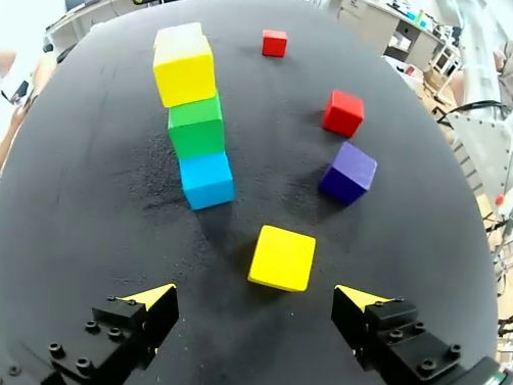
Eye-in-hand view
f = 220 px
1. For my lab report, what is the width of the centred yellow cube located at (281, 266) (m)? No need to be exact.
0.03 m
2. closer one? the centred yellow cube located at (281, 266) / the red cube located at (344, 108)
the centred yellow cube
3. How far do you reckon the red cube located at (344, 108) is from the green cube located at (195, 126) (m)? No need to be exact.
0.13 m
